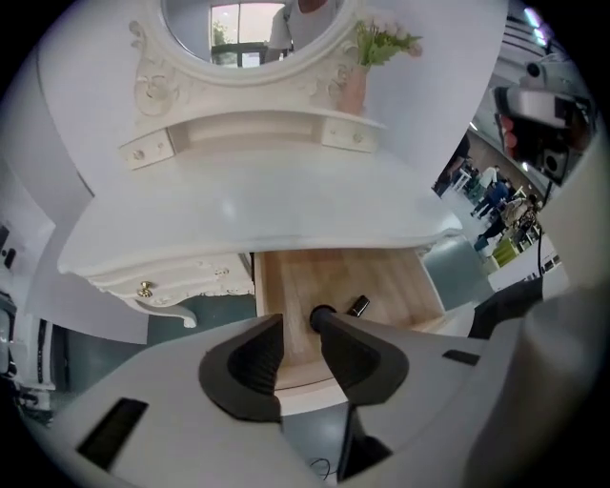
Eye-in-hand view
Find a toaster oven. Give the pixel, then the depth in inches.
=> Not in the image.
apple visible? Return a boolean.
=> False
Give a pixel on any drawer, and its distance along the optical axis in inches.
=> (305, 272), 11.2 in
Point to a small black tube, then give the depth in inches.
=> (356, 306), 9.6 in
